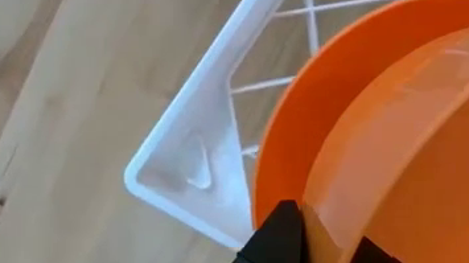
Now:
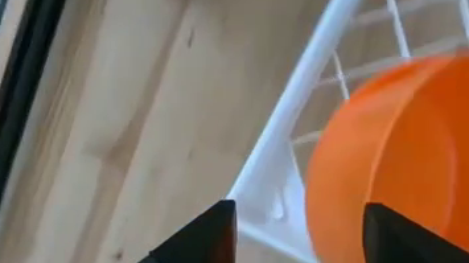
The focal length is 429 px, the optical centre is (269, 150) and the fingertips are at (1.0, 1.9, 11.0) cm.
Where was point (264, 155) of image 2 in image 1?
[191, 104]
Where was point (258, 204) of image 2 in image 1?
[176, 165]
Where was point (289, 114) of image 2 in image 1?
[234, 52]
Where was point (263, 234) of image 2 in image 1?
[176, 208]
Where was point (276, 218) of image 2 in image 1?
[200, 187]
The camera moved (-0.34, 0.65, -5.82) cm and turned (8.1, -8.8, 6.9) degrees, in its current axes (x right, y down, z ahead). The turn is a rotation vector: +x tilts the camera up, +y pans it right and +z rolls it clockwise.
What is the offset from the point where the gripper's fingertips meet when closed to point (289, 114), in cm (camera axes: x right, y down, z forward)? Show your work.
Same point in image 1: (234, 52)
Lens distortion: small
Corrected for the turn = (234, 52) rotated by (-8.1, 8.8, -6.9) degrees = (292, 115)
Parallax in x = 292 - 289 = 3 px, too small to triangulate
Estimated depth ≈ 22.1 cm
Right of the camera = (x - centre x) · depth / focal length = (289 - 269) · 22.1 / 429 = 1.0 cm
Down from the camera = (y - centre y) · depth / focal length = (114 - 150) · 22.1 / 429 = -1.9 cm
From the fingertips = (right, down, depth) - fingertips = (1.0, -1.9, 22.1) - (1.0, 1.9, 11.0) = (0.0, -3.8, 11.1) cm
Between the fingers? no
